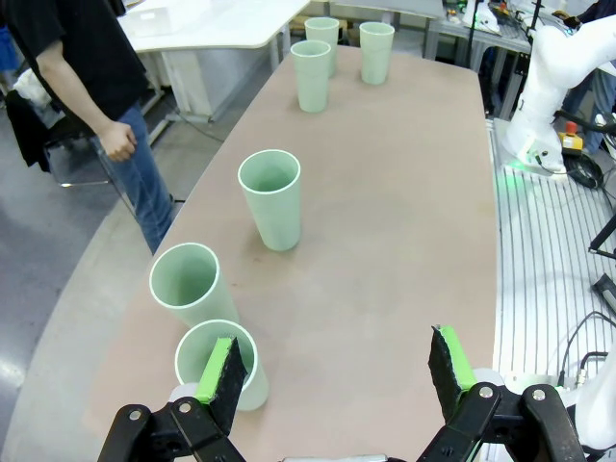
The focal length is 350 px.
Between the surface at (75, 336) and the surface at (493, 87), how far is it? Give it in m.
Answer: 3.034 m
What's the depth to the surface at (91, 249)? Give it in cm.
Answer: 171.9 cm
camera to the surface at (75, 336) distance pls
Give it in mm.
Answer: 1411 mm
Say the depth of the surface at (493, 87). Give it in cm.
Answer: 212.8 cm
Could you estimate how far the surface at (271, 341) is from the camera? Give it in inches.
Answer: 19.8 in
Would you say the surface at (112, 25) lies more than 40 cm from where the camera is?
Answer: Yes
